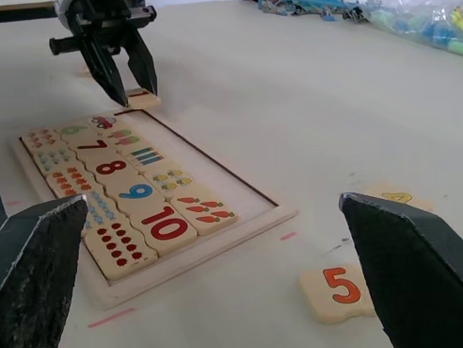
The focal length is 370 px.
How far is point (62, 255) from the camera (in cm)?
8.3
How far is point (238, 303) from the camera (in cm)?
17.0
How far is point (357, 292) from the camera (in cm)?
17.3
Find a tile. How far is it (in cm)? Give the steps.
Pixel: (117, 246)
Edge pixels: (95, 260), (142, 236)
Size in the image = √((142 - 95)² + (260 - 236)²) = 53 px
Physical size ≈ 2.8 cm
Depth = focal length · physical size / size in the image = 370 · 2.8 / 53 = 19.5 cm
